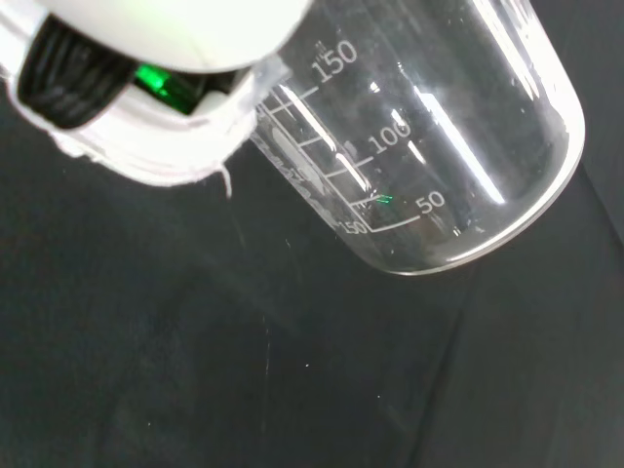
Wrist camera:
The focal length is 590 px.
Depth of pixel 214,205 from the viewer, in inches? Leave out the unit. 11.9
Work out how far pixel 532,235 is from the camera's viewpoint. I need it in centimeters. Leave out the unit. 55.5
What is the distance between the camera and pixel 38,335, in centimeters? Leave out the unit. 24.3
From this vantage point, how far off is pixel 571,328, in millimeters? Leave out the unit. 624
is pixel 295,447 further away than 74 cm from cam No
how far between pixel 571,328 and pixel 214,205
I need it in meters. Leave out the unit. 0.466
